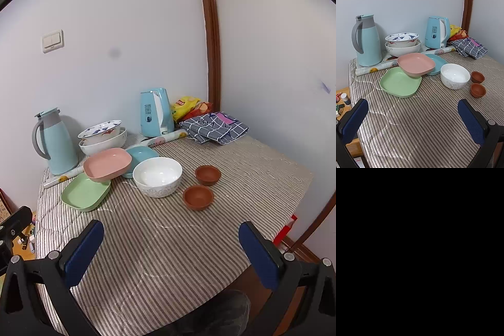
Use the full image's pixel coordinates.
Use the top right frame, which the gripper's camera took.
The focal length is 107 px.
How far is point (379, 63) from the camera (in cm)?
52.2
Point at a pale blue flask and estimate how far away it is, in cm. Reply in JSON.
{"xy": [367, 41], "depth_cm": 42.8}
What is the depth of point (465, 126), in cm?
27.0
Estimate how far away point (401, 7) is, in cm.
55.0
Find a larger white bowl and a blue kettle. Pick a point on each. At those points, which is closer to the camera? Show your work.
Larger white bowl: at (403, 49), depth ≈ 48.7 cm
Blue kettle: at (437, 32), depth ≈ 60.8 cm
Comparison: 48.7 < 60.8
Closer to the camera: larger white bowl
